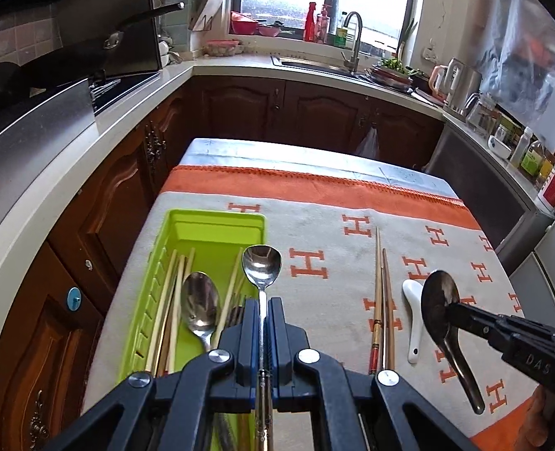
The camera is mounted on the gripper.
Operator: Could you figure out which of the spot at pixel [349, 281] and the spot at pixel [286, 230] is farther away?
Robot: I think the spot at pixel [286, 230].
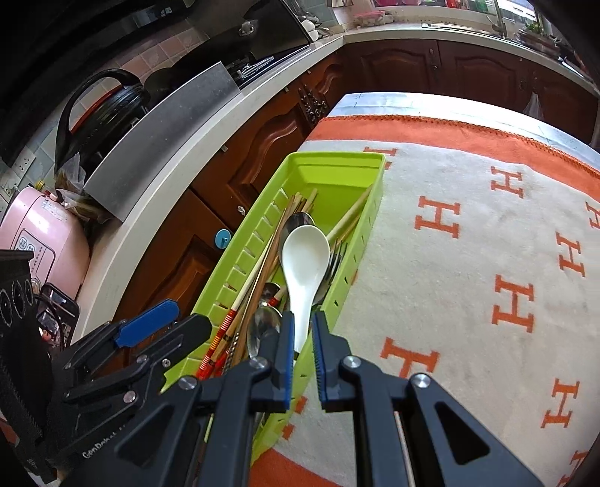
Operator: Could you figure out which of the spot at pixel [225, 71] and the spot at pixel [253, 285] is farther away?
Robot: I think the spot at pixel [225, 71].
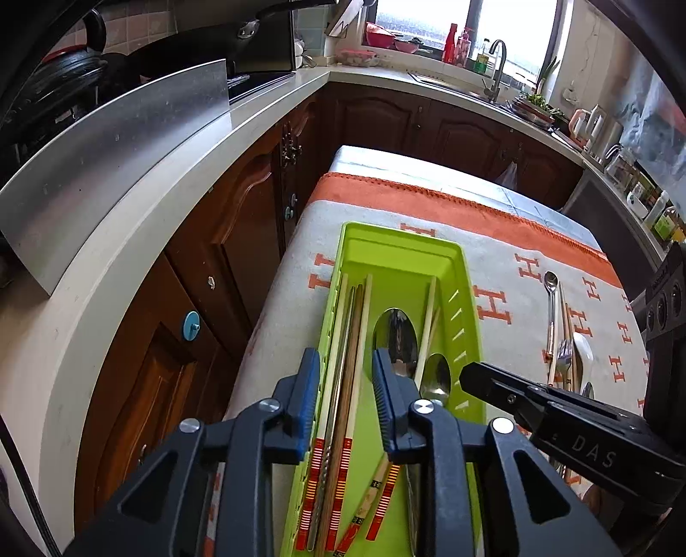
Operator: Could you figure out which of the spot at pixel [366, 324] and the spot at pixel [532, 165] is farther away?
Robot: I think the spot at pixel [532, 165].
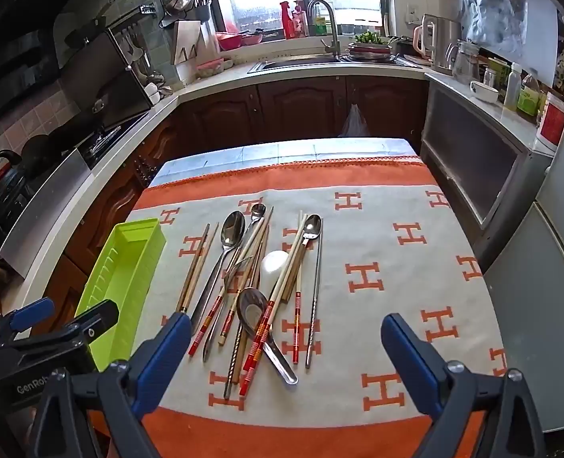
Operator: Could you figure out which of the spot at pixel [323, 108] and the spot at pixel [364, 334] is farther away?
Robot: I think the spot at pixel [323, 108].
